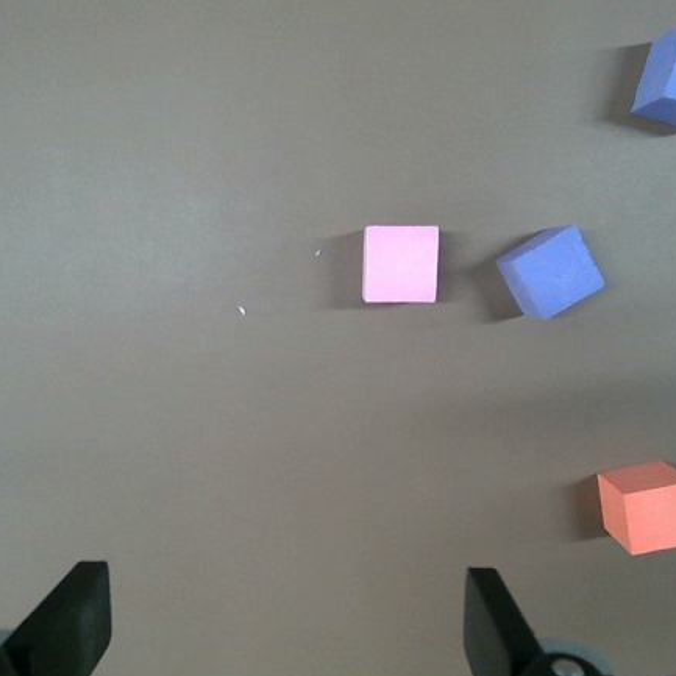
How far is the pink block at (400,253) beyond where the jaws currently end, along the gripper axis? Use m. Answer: About 0.350m along the axis.
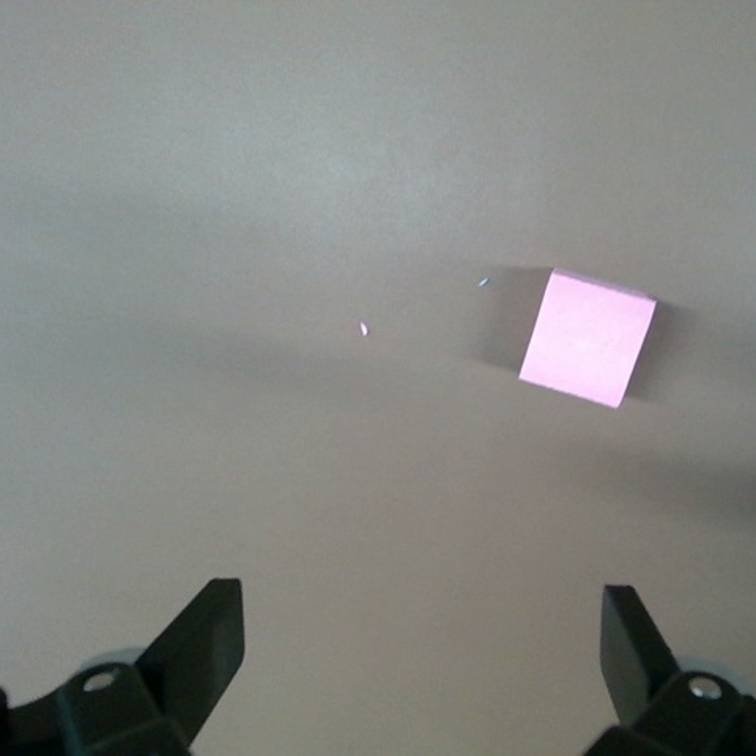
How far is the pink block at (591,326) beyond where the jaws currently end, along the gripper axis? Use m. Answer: About 0.185m along the axis.
